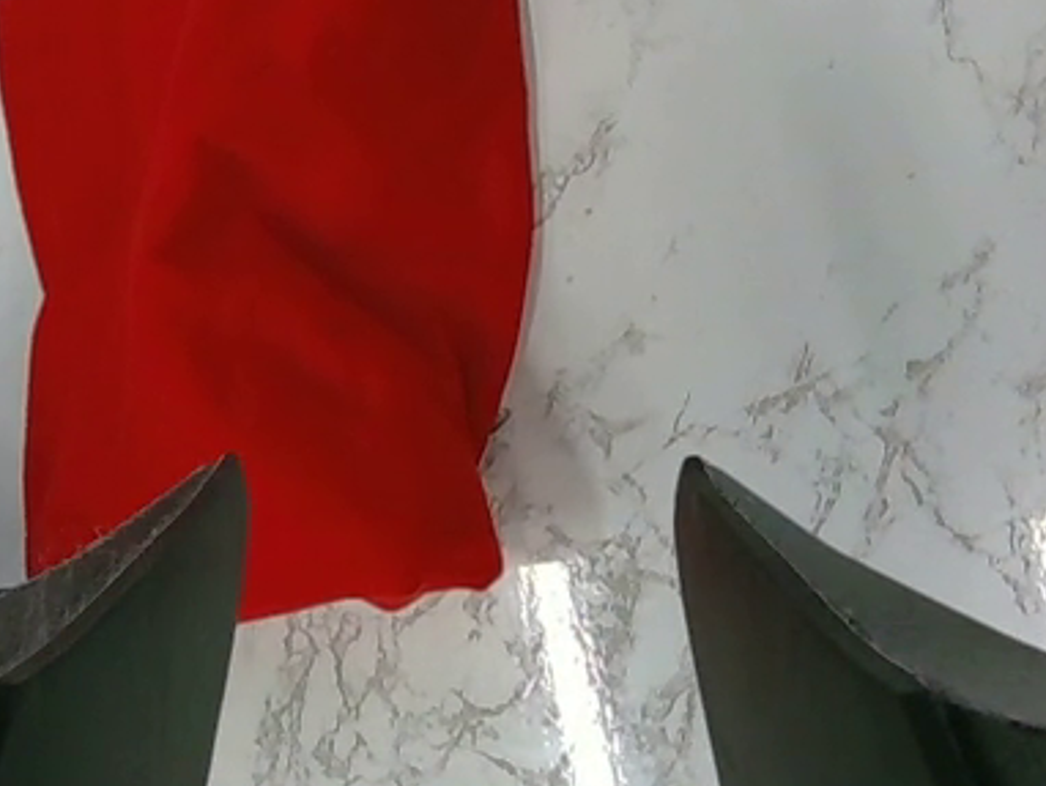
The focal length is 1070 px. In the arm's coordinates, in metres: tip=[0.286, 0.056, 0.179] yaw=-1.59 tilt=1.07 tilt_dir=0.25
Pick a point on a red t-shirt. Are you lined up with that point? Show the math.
Red t-shirt: pixel (272, 176)
Spot straight below the gripper: (719, 491)
Gap right in the image: about -0.109 m
Gap up in the image: about 0.089 m
Image right, in the arm's axes = (cos(yaw), sin(yaw)) = (cos(-1.59), sin(-1.59)) = (-0.019, -1.000)
Image up, in the arm's axes = (-sin(yaw), cos(yaw)) = (1.000, -0.019)
Move = gap right * image right + gap up * image up = -0.109 * (-0.019, -1.000) + 0.089 * (1.000, -0.019) = (0.091, 0.107) m
New position = tip + move = (0.286, 0.056) + (0.091, 0.107) = (0.377, 0.163) m
Length of the move = sqrt(0.091^2 + 0.107^2) = 0.140 m
Lined up (within 0.02 m)? 0.140 >= 0.02, so no
